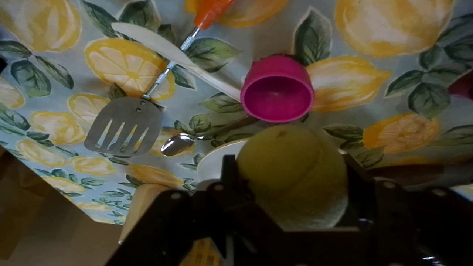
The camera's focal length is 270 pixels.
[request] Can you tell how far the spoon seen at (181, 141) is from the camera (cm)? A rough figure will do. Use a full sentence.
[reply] The spoon seen at (181, 141) sits 33 cm from the camera.
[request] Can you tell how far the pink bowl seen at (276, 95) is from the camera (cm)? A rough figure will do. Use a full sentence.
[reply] The pink bowl seen at (276, 95) sits 24 cm from the camera.
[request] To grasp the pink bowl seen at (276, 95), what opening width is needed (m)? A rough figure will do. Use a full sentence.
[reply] In reality, the pink bowl seen at (276, 95) is 0.06 m wide.
